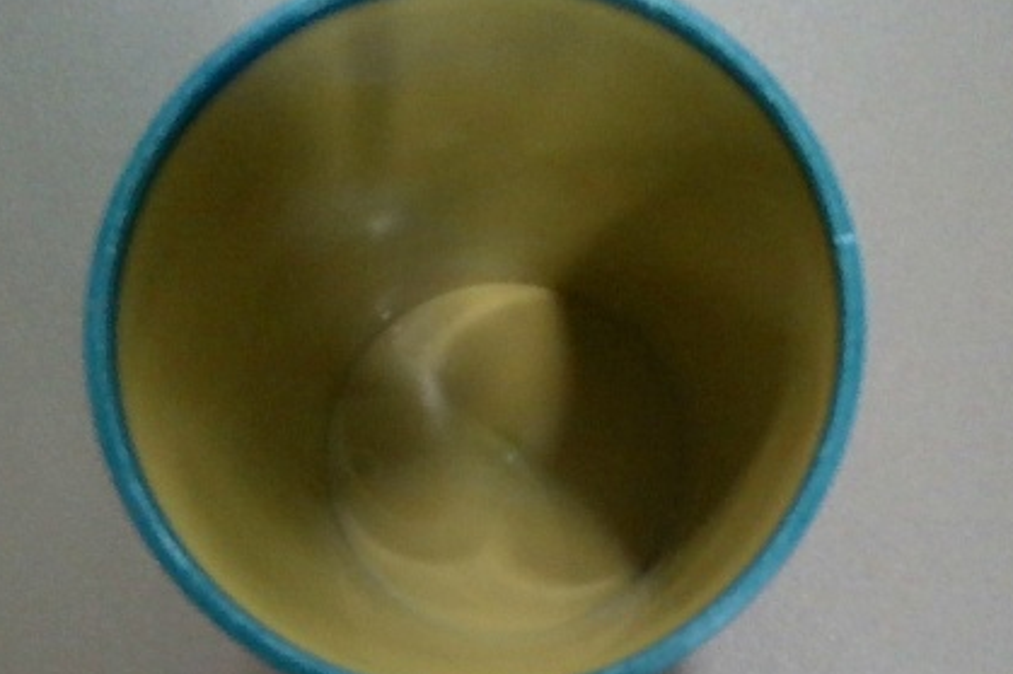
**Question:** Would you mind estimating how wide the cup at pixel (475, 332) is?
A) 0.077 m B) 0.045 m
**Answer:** A

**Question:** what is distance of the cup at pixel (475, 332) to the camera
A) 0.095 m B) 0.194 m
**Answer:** B

